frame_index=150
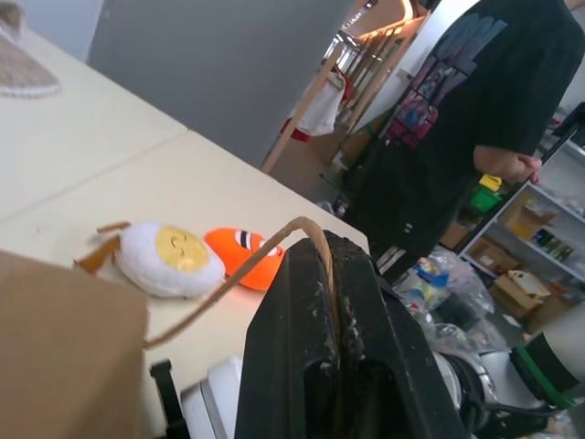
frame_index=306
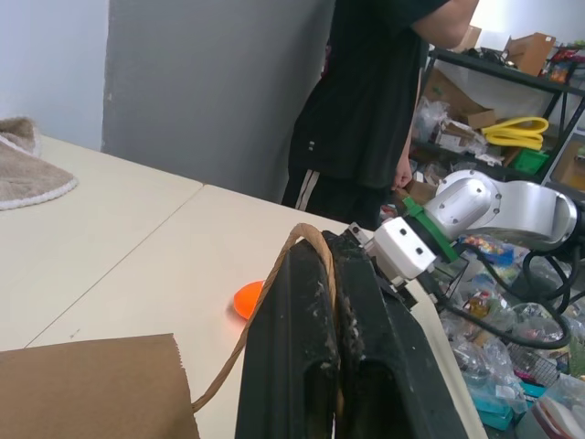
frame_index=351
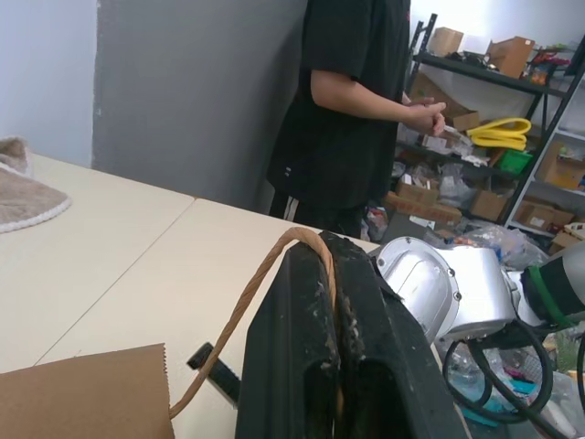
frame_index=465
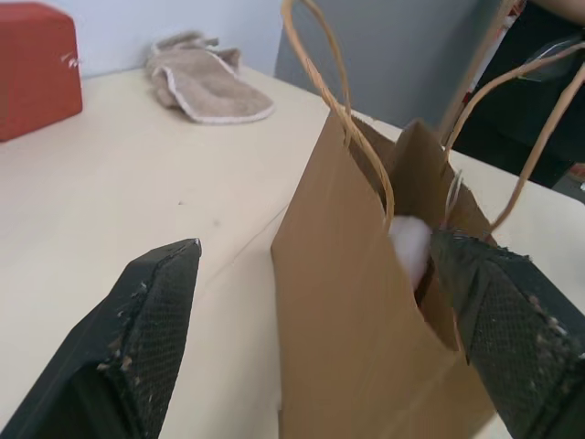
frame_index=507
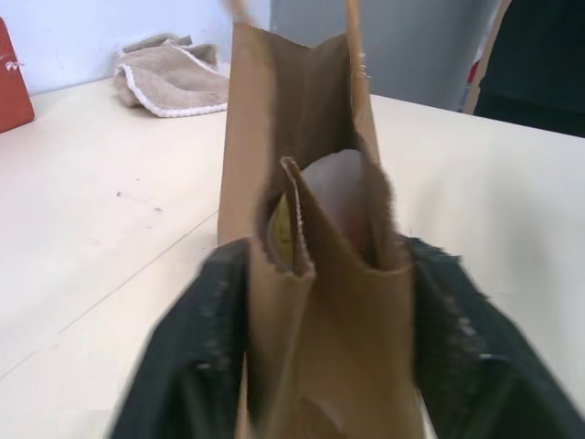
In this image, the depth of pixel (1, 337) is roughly 0.199 m.
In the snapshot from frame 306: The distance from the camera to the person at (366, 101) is 0.862 m.
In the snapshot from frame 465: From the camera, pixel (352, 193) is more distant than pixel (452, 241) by 0.092 m.
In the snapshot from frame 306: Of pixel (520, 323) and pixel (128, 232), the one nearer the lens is pixel (128, 232).
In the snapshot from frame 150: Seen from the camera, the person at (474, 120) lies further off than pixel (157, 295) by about 0.545 m.
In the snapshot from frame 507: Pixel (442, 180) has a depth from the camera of 0.383 m.
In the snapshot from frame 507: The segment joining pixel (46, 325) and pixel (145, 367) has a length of 0.194 m.
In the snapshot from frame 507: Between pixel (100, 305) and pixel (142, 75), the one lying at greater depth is pixel (142, 75).
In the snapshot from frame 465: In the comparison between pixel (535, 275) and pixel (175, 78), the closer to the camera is pixel (535, 275).
